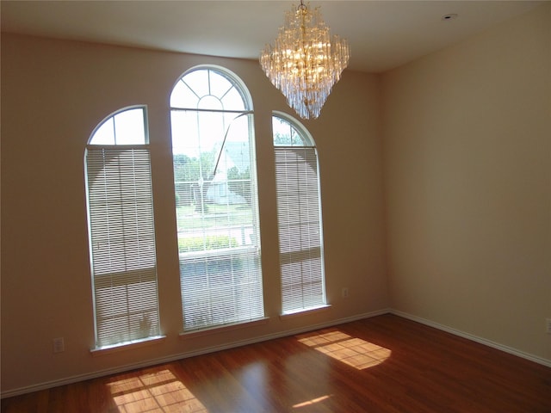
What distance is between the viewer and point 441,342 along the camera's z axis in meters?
4.04

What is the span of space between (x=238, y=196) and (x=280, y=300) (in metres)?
1.19

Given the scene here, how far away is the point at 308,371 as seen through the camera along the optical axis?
3.51 metres

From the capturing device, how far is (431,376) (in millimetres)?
3305

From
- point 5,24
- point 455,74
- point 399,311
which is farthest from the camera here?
point 399,311

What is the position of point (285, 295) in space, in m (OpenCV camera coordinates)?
(0.11, 0.95, 4.44)

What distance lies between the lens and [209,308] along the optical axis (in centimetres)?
410

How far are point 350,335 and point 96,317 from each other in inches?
98.4

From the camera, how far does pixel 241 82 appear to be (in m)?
4.24

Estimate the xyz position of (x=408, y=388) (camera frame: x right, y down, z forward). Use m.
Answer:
(1.00, 1.37, 3.13)

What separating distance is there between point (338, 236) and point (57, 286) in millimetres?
2866

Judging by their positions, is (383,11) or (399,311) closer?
(383,11)

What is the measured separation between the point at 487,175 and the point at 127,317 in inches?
139

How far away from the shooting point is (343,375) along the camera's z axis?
339 cm

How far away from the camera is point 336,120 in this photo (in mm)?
4730

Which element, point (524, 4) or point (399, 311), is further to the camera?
point (399, 311)

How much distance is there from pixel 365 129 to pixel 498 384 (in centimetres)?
295

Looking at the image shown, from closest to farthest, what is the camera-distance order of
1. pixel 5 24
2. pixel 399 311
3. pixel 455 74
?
pixel 5 24, pixel 455 74, pixel 399 311

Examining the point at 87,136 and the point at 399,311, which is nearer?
the point at 87,136

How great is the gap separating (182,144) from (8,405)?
255cm

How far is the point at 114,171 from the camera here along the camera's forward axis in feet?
12.1

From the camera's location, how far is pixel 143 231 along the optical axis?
12.5 ft

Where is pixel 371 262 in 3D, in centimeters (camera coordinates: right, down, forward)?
(115, 68, 497)
